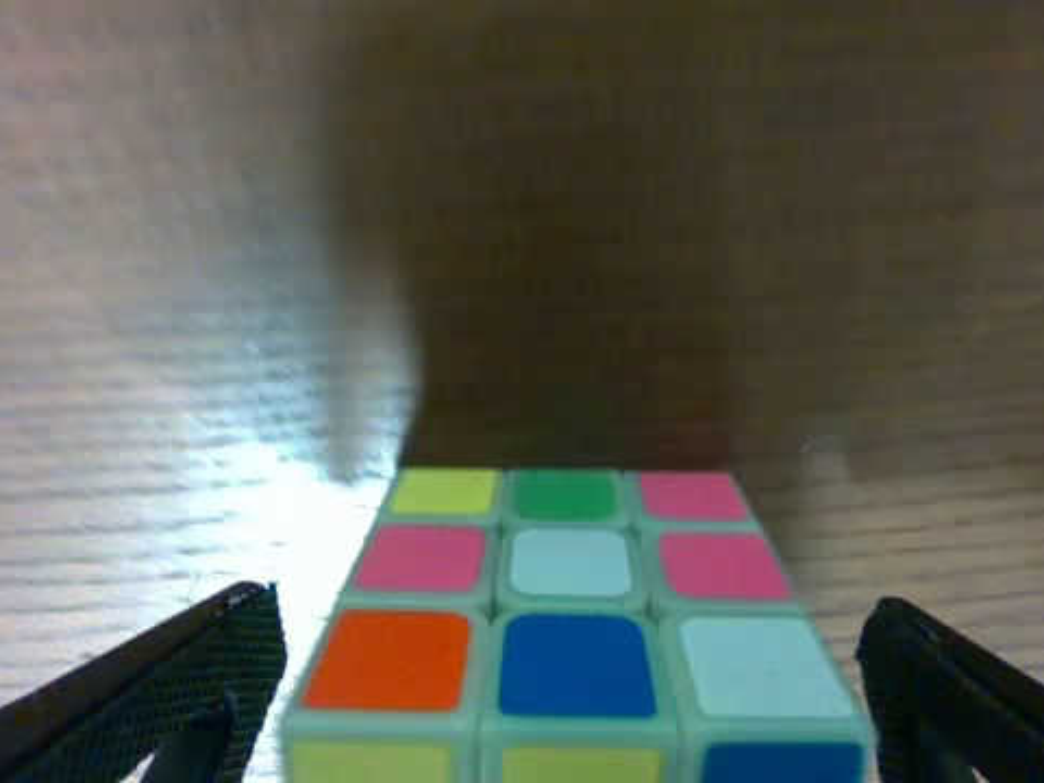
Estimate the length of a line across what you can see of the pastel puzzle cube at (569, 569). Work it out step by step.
Physical size ~ 1.8 cm
Edge pixels: (499, 569), (642, 571)
Apparent size = sqrt((642 - 499)**2 + (571 - 569)**2) = 143 px
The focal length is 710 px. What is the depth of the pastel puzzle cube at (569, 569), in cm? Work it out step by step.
Depth = focal length * physical size / apparent size = 710 * 1.8 / 143 = 8.9 cm
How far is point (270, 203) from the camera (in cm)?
10.3
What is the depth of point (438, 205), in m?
0.104
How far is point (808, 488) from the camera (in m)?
0.120
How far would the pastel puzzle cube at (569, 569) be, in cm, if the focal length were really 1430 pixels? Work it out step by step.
Depth = focal length * physical size / apparent size = 1430 * 1.8 / 143 = 18.0 cm
